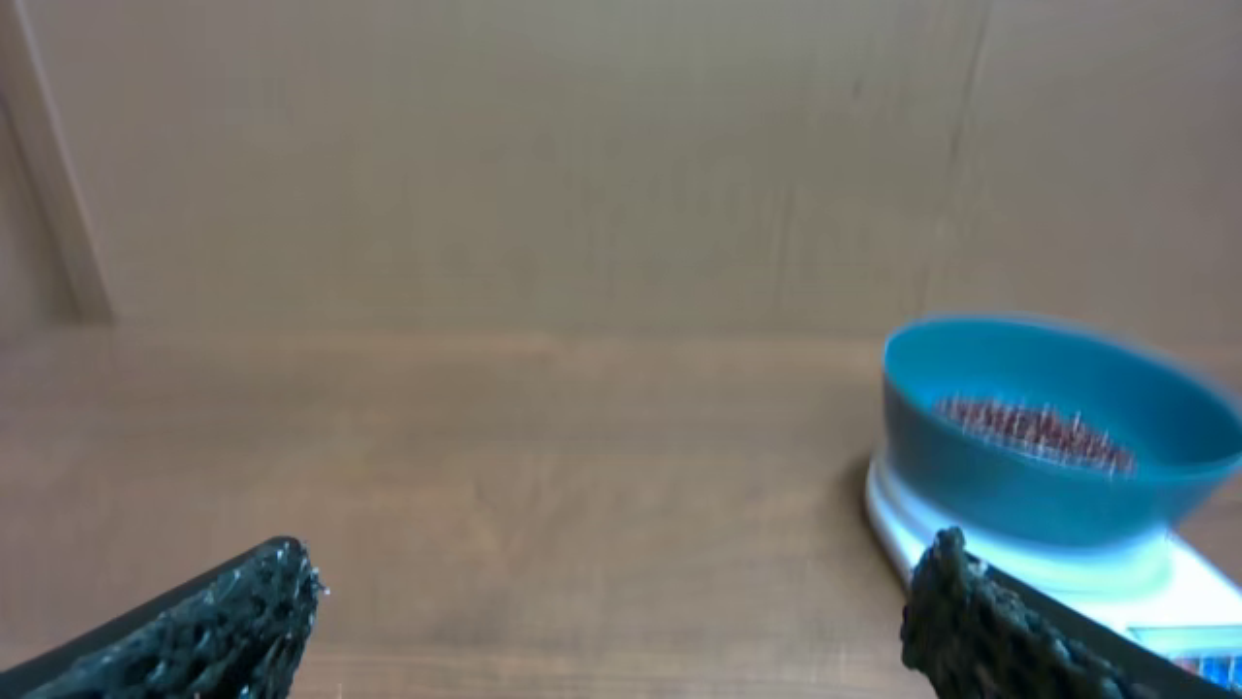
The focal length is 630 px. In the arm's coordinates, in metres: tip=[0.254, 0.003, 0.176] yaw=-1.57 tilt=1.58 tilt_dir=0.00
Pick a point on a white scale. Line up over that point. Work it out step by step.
White scale: pixel (1145, 585)
Spot straight below the gripper: below the image
Offset right in the image ~ 0.263 m
Offset up in the image ~ 0.157 m
Image right, in the arm's axes = (cos(yaw), sin(yaw)) = (cos(-1.57), sin(-1.57)) = (0.001, -1.000)
Image up, in the arm's axes = (-sin(yaw), cos(yaw)) = (1.000, 0.001)
Move = offset right * image right + offset up * image up = 0.263 * (0.001, -1.000) + 0.157 * (1.000, 0.001) = (0.157, -0.263) m
Target = tip + move = (0.254, 0.003) + (0.157, -0.263) = (0.411, -0.260) m
Distance to move = sqrt(0.157**2 + (-0.263)**2) = 0.306 m
Lined up already (within 0.02 m)? 0.306 >= 0.02, so no
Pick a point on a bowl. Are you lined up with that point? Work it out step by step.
Bowl: pixel (1015, 360)
Spot straight below the gripper: below the image
Offset right in the image ~ 0.254 m
Offset up in the image ~ 0.287 m
Image right, in the arm's axes = (cos(yaw), sin(yaw)) = (cos(-1.57), sin(-1.57)) = (0.001, -1.000)
Image up, in the arm's axes = (-sin(yaw), cos(yaw)) = (1.000, 0.001)
Move = offset right * image right + offset up * image up = 0.254 * (0.001, -1.000) + 0.287 * (1.000, 0.001) = (0.287, -0.254) m
Target = tip + move = (0.254, 0.003) + (0.287, -0.254) = (0.541, -0.251) m
Distance to move = sqrt(0.287**2 + (-0.254)**2) = 0.383 m
Lined up (within 0.02 m)? 0.383 >= 0.02, so no
